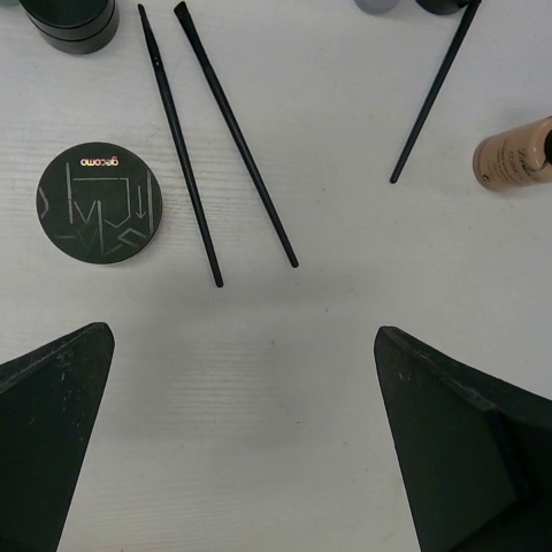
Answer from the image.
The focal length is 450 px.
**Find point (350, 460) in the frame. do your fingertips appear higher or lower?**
Higher.

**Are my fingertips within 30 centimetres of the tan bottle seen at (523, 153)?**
Yes.

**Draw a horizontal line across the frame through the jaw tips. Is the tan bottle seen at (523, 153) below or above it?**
Above.

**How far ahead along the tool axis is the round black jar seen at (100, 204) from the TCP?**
9.1 centimetres.

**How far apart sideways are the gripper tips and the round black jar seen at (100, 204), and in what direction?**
7.5 centimetres left.

